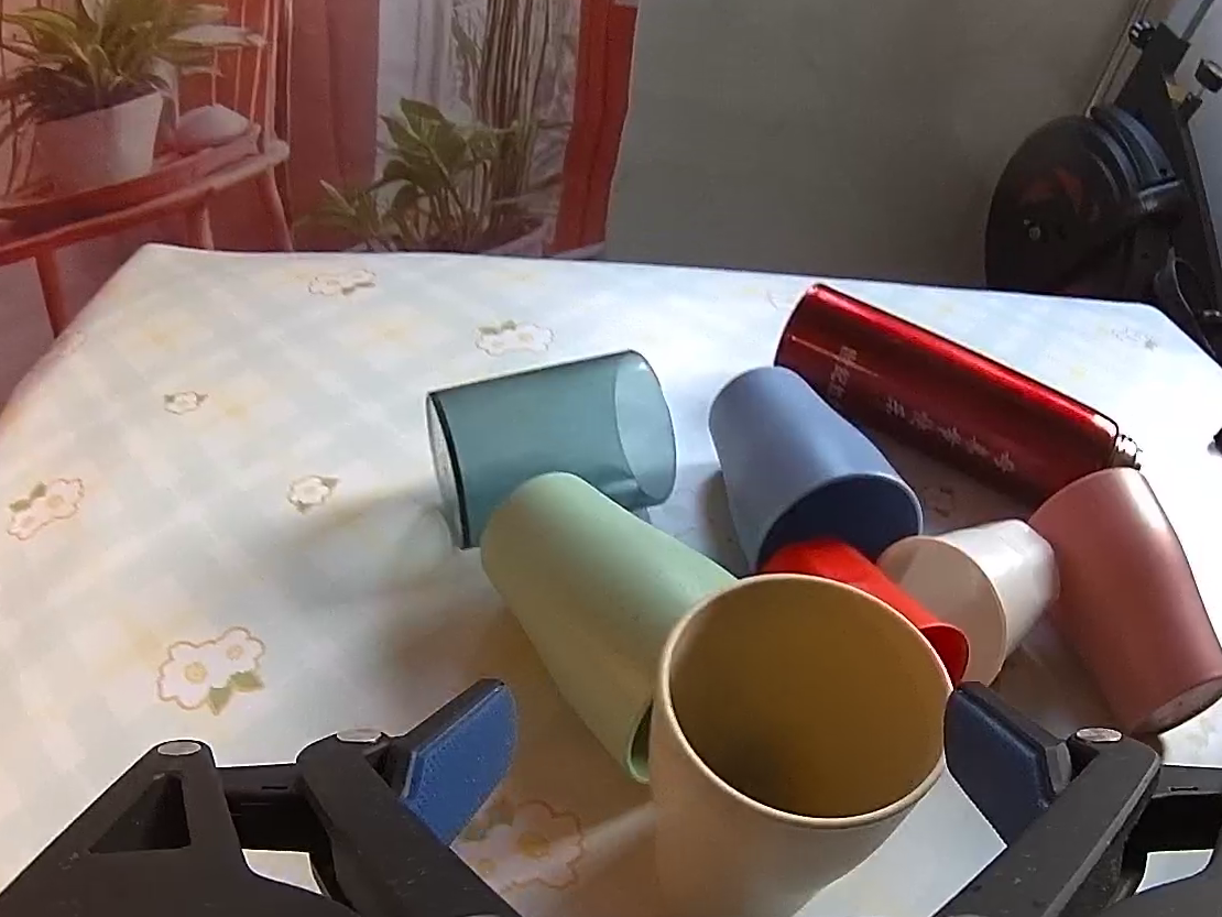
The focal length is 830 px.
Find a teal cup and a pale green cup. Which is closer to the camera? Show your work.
Teal cup: at (551, 444), depth ≈ 31.9 cm
Pale green cup: at (589, 581), depth ≈ 26.3 cm
Comparison: 26.3 < 31.9
Closer to the camera: pale green cup
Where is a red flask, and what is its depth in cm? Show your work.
Pixel: (947, 416)
Opposite edges: (931, 457), (982, 354)
Size in the image = √((982 − 931)² + (457 − 354)²) = 115 px
True size ≈ 6.2 cm
Depth = focal length × true size ÷ size in the image = 830 × 6.2 ÷ 115 = 44.7 cm
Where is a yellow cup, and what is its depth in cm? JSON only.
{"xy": [798, 735], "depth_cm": 23.1}
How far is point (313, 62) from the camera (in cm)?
72.5
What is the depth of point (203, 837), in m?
0.07
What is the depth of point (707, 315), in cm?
52.5
